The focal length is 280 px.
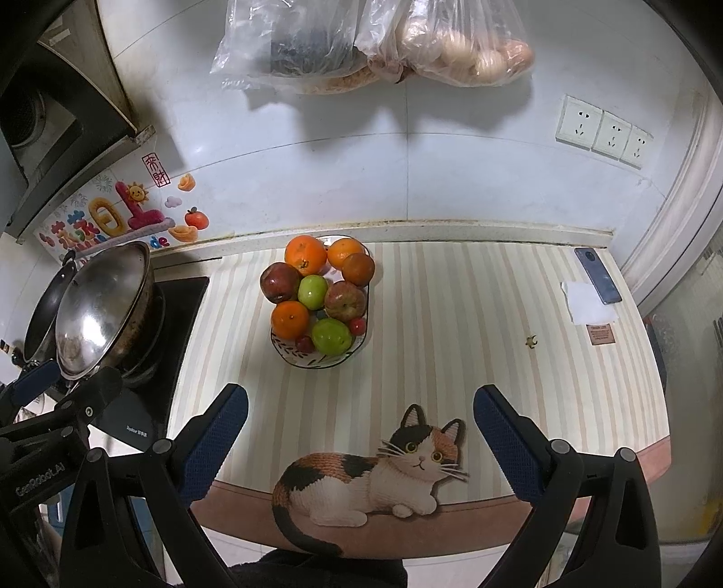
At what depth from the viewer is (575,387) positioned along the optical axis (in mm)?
358

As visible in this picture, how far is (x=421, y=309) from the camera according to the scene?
0.47m

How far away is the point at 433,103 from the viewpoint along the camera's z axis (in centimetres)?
32.4

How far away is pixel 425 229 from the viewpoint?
529 mm

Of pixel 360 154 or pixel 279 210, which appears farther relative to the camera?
pixel 279 210

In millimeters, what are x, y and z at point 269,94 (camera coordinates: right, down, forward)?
(-134, -313, 308)

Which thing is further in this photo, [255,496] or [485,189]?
[485,189]

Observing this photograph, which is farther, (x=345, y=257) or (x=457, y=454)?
(x=345, y=257)

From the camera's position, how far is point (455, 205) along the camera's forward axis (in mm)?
489

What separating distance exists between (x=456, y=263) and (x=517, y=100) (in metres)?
0.33

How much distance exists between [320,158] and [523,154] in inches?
13.84

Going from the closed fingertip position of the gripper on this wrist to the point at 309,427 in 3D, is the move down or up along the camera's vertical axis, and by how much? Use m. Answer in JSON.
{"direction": "down", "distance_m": 0.140}

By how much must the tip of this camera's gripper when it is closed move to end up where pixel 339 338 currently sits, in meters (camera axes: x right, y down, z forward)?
(-0.032, 0.008, 0.272)

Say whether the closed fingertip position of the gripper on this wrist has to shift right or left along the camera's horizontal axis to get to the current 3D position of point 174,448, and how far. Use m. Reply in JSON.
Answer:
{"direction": "left", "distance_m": 0.060}

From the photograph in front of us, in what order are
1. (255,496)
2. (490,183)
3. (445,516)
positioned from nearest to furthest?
(445,516)
(255,496)
(490,183)

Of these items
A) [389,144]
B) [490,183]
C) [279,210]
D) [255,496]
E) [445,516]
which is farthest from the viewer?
[279,210]

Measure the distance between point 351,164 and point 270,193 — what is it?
0.16 meters

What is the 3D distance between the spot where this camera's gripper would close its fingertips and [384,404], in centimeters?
28.6

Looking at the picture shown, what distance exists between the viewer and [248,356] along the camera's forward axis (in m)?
0.46

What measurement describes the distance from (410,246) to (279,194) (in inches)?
10.78

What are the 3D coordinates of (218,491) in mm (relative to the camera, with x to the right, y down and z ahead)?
(-222, 289, 328)

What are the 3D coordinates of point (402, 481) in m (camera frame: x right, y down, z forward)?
(0.057, 0.238, 0.329)

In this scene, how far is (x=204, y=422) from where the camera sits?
83 millimetres

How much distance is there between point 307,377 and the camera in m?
0.43

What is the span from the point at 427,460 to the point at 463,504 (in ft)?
0.29

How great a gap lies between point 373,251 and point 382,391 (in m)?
0.28

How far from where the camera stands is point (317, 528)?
0.977 feet
